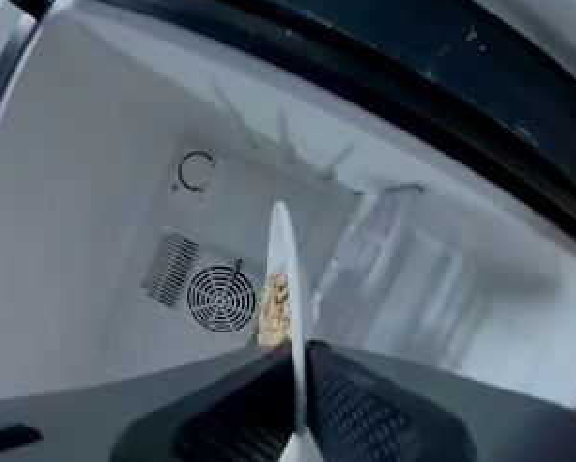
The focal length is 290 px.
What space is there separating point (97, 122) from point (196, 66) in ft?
0.353

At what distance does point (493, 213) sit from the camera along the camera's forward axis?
14.8cm

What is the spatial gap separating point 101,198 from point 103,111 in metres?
0.093

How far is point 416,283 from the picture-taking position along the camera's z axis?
34.3 centimetres

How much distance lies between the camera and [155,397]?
6.9 cm

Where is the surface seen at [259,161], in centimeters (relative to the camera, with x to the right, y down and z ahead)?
(-3.3, -7.9, 32.8)

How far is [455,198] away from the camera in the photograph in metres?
0.156

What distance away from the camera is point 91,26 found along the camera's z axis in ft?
0.433

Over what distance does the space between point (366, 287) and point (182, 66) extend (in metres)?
0.173

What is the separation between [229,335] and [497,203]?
12.62 inches

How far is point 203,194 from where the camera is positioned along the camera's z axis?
34.0 cm

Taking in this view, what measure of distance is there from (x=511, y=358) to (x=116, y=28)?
380 mm

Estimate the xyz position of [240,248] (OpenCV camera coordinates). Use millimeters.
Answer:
(-56, 21, 346)

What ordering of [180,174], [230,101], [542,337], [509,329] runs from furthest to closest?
[180,174] → [509,329] → [542,337] → [230,101]

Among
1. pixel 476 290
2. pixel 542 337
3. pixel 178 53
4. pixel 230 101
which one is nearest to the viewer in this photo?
pixel 178 53

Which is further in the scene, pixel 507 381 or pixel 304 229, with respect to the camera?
pixel 304 229

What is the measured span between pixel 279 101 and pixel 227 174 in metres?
0.208

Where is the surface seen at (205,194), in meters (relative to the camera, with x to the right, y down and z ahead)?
(-0.098, -0.043, 0.340)

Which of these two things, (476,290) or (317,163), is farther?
(476,290)

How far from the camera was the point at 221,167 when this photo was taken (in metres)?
0.337

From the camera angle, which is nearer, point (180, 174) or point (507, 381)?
point (507, 381)

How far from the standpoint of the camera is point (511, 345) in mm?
216

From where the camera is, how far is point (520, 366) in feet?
0.647
